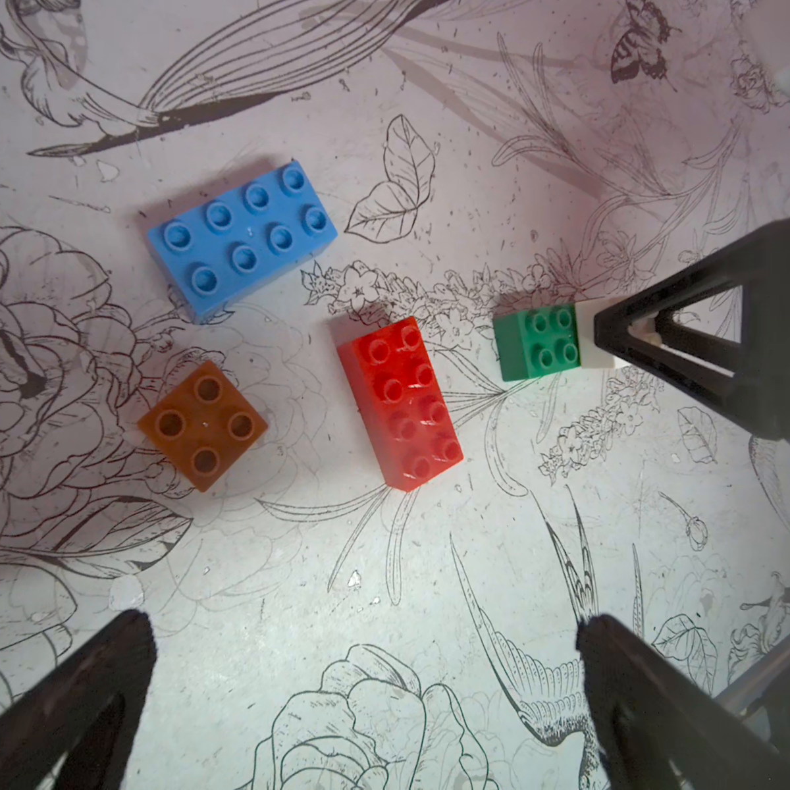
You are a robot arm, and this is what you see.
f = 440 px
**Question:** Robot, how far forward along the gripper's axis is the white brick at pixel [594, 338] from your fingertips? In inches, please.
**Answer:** Around 5.6 inches forward.

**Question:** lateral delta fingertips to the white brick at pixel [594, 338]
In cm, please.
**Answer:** 11.0 centimeters to the right or so.

